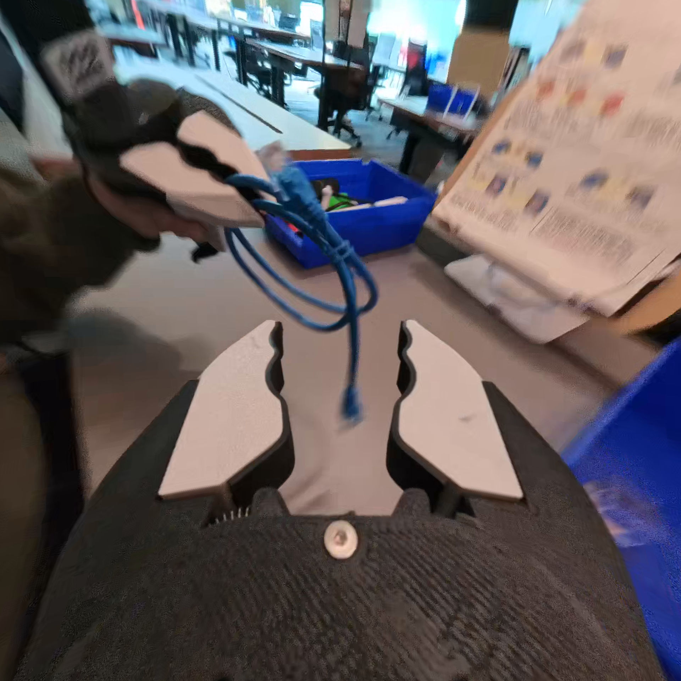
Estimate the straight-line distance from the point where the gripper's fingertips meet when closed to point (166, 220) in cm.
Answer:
17.2

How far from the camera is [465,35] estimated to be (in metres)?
1.513

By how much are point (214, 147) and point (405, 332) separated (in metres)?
0.166

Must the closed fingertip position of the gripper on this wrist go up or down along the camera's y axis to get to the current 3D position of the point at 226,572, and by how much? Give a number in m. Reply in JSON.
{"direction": "down", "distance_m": 0.045}

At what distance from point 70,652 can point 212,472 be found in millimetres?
30

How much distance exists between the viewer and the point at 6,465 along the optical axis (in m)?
0.233

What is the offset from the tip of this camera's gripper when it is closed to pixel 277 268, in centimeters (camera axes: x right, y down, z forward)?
(-10.8, -11.5, 34.5)

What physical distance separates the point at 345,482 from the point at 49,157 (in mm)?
795

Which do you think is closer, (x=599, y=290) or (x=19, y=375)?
(x=19, y=375)

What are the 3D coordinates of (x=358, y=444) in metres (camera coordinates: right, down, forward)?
(0.019, 0.109, 0.299)

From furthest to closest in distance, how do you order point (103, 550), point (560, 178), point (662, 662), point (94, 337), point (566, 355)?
point (566, 355) > point (560, 178) > point (94, 337) > point (662, 662) > point (103, 550)

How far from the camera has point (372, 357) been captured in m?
0.382

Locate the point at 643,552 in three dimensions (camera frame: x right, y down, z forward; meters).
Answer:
(0.277, 0.193, 0.261)

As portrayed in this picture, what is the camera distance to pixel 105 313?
371mm

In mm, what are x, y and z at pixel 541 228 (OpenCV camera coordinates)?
(271, -151, 386)

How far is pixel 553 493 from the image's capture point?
0.200 feet

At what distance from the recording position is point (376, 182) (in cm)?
65.5

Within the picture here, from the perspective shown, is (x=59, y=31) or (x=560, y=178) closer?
(x=59, y=31)

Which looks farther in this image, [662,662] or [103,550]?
[662,662]

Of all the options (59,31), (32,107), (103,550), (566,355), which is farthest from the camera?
(32,107)

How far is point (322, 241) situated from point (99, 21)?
138.52 inches

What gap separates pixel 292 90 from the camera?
4.712 metres

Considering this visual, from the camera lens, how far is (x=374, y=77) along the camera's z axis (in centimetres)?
435.9

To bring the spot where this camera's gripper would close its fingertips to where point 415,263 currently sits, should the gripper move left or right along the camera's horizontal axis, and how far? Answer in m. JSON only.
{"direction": "right", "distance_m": 0.147}

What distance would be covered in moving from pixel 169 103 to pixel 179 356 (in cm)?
24.7

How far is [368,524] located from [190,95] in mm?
270

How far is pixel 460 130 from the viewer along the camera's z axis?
1.571 meters
